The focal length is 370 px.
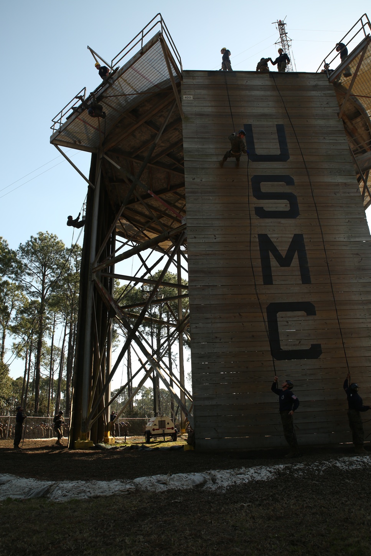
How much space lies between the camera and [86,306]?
1534 centimetres

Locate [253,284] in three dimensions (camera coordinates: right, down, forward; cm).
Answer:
(198, 18, 1085)

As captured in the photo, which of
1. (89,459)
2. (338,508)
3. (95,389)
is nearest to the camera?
(338,508)

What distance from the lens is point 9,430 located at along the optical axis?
22850mm

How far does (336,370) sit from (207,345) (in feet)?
11.7

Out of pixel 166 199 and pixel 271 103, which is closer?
pixel 271 103

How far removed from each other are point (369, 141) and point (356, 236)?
7345 millimetres

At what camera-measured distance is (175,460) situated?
328 inches

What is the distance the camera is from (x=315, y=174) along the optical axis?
12277mm

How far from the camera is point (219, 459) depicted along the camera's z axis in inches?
325

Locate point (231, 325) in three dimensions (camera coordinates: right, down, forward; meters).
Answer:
(1.26, 1.31, 10.35)

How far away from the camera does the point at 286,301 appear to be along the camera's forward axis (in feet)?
35.1

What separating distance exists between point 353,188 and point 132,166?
418 inches

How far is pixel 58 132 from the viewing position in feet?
51.6

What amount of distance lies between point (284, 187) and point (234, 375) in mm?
6187

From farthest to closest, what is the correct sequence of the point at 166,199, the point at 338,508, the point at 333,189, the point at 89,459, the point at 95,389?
the point at 166,199
the point at 95,389
the point at 333,189
the point at 89,459
the point at 338,508

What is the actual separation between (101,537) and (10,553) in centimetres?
87

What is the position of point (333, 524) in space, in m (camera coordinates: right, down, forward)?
(1.57, 2.62, 3.96)

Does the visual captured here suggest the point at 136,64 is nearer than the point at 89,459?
No

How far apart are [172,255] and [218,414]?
257 inches

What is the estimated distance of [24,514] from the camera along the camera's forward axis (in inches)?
181

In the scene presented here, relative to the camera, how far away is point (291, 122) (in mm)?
12942

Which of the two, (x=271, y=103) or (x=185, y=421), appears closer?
(x=271, y=103)
